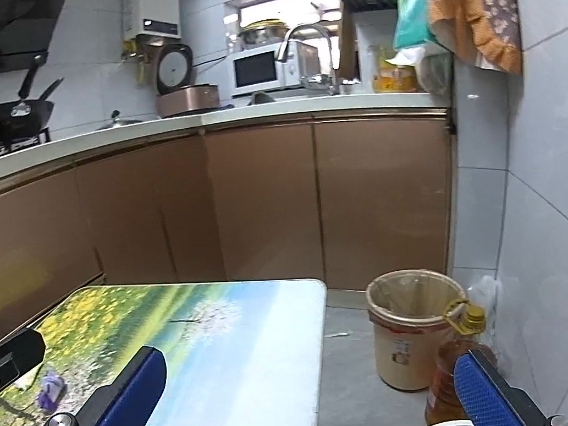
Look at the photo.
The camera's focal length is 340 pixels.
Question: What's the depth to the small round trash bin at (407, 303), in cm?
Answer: approx. 100.2 cm

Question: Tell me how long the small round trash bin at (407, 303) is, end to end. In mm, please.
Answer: approx. 347 mm

